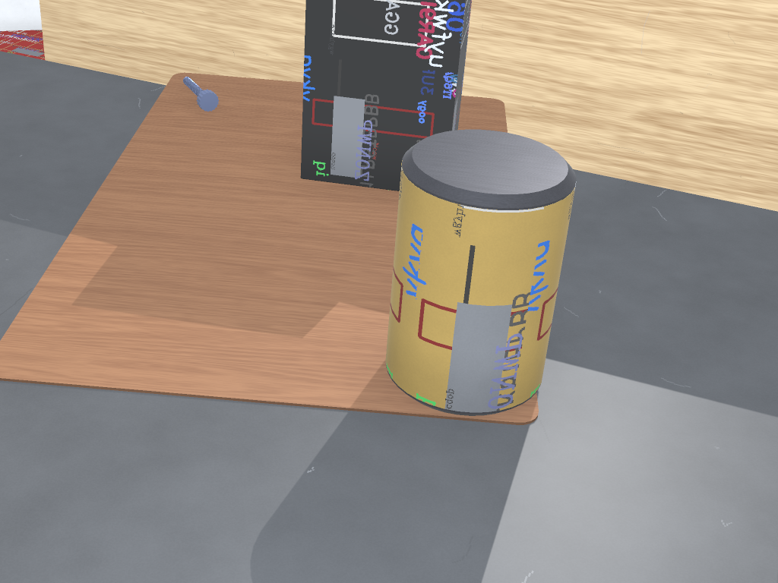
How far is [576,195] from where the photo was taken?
697mm

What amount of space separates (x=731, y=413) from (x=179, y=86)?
48.3 cm

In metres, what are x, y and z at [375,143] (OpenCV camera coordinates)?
(-0.008, -0.090, 0.666)

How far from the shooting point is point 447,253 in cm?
44.5

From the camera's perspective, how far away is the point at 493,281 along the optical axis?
0.447 m

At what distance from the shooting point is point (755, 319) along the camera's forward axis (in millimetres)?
579

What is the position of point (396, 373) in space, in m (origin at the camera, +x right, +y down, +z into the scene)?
(0.003, 0.037, 0.494)

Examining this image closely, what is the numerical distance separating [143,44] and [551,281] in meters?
0.835

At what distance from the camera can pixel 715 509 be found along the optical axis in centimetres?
44.7

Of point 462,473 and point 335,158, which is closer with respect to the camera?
point 462,473

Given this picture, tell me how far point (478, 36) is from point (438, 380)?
64.1cm

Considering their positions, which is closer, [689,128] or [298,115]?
[298,115]

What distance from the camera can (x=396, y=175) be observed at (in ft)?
2.214

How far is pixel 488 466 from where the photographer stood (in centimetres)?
46.0

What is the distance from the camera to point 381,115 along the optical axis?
2.153 ft

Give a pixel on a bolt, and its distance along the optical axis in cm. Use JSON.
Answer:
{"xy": [203, 97], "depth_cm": 76.3}

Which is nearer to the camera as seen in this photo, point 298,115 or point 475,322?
point 475,322

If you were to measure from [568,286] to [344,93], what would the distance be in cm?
18.0
